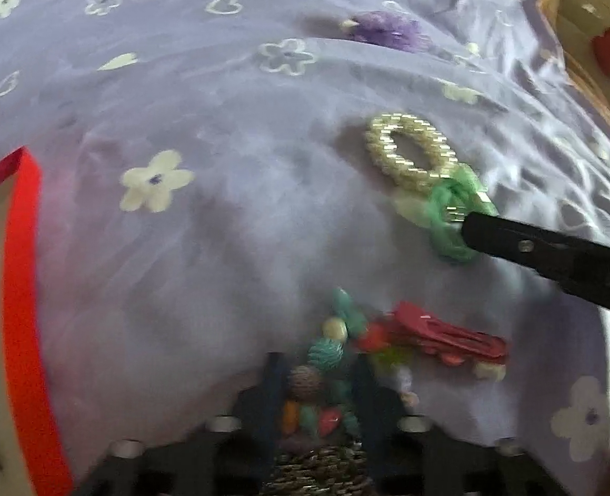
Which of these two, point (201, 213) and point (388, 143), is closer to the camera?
point (201, 213)

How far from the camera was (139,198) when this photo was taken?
0.15m

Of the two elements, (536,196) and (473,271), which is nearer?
(473,271)

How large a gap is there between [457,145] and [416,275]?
0.11m

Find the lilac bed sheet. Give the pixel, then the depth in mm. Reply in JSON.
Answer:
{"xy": [206, 250], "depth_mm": 142}

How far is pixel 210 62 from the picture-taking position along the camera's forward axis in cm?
21.3

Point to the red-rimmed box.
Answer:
(25,303)

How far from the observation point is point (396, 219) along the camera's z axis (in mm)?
164

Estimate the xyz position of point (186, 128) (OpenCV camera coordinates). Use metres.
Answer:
(-0.072, -0.074, 0.179)

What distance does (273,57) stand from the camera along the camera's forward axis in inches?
8.64

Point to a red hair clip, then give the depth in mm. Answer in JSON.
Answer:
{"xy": [443, 343], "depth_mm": 122}

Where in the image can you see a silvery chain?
(311, 482)

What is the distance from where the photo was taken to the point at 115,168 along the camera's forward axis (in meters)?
0.16

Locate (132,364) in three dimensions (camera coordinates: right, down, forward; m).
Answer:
(-0.070, 0.045, 0.112)

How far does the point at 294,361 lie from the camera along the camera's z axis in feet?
0.39

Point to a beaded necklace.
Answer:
(319,382)

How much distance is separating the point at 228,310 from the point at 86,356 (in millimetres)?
68

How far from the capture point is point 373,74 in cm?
22.7

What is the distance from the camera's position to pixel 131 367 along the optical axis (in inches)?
4.39

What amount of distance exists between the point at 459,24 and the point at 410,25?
9.03 inches

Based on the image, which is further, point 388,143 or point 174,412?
point 388,143

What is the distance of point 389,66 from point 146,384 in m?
0.28
